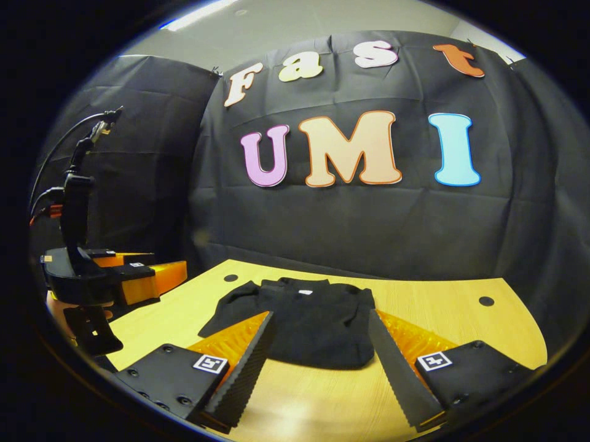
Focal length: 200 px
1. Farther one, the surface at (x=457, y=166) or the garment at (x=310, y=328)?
The surface at (x=457, y=166).
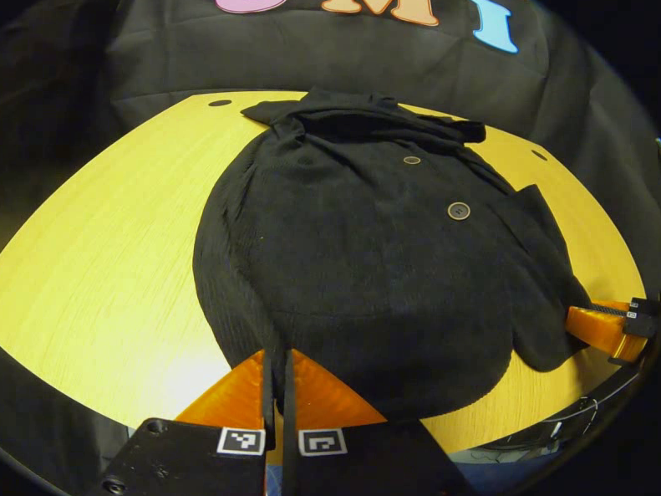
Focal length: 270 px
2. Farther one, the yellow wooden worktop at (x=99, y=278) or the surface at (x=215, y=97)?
The surface at (x=215, y=97).
